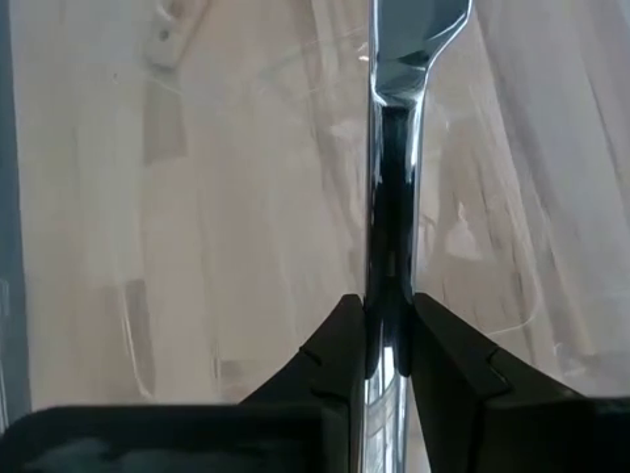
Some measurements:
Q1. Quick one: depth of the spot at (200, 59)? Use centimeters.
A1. approx. 27.1 centimeters

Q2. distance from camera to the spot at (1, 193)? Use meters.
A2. approx. 0.299 meters

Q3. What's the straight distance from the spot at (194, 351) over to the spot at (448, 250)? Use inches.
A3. approx. 6.1 inches

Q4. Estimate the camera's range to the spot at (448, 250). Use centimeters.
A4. approx. 20.8 centimeters

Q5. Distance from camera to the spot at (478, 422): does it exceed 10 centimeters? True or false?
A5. false

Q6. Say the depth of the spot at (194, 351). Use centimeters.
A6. approx. 25.0 centimeters

